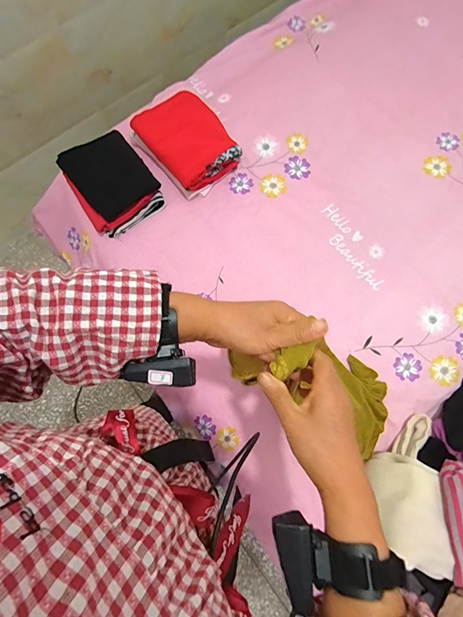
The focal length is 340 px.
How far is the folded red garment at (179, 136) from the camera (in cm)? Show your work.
Edge pixels: (160, 103), (217, 181)
True span ≈ 25.1 cm
Apparent span = √((217 - 160)² + (181 - 103)²) = 97 px
Distance from the camera = focal length × true span / apparent span = 340 × 25.1 / 97 = 88.0 cm
